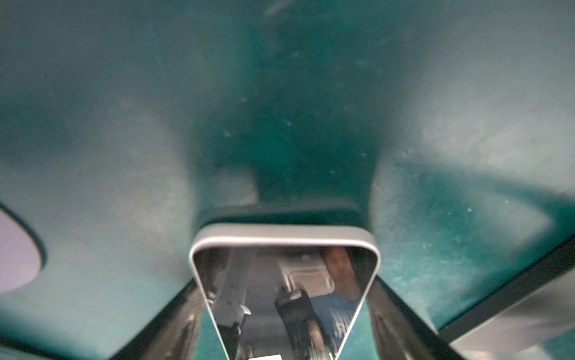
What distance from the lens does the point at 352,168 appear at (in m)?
0.069

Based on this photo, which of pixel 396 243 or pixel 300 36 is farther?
pixel 396 243

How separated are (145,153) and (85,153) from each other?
0.058ft

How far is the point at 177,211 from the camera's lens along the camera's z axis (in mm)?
75

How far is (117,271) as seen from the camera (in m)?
0.092

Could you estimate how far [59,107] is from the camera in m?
0.054

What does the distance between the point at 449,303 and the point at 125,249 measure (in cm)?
17.8

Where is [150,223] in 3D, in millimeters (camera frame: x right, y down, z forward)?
(-51, 18, 77)

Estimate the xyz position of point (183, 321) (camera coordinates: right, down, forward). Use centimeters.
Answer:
(-3.8, 5.3, 7.7)

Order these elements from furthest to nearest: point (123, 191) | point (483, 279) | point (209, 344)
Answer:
1. point (209, 344)
2. point (483, 279)
3. point (123, 191)

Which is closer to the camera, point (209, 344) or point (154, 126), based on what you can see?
point (154, 126)

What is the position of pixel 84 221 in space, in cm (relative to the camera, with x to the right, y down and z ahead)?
(-7.4, 1.7, 7.5)

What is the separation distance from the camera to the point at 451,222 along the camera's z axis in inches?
3.36

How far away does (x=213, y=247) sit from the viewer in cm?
7.3

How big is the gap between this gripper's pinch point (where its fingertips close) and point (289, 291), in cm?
0.5

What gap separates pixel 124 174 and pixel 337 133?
69 millimetres

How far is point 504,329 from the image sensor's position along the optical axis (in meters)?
0.128

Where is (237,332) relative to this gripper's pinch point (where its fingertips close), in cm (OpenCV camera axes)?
(-2.4, 2.6, 1.1)

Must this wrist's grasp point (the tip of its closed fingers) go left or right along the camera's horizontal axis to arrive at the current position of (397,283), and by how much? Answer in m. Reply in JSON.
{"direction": "right", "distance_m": 0.062}

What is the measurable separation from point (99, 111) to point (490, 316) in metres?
0.205

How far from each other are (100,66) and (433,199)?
11.2cm

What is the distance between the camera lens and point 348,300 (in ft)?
0.309

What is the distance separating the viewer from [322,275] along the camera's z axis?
0.277ft

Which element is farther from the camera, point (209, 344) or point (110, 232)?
point (209, 344)

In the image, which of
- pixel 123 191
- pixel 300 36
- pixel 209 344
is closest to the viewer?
pixel 300 36

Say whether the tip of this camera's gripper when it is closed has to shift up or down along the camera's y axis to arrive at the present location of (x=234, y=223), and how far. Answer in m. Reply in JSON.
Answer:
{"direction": "up", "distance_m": 0.032}

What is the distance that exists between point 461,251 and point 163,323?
0.420ft
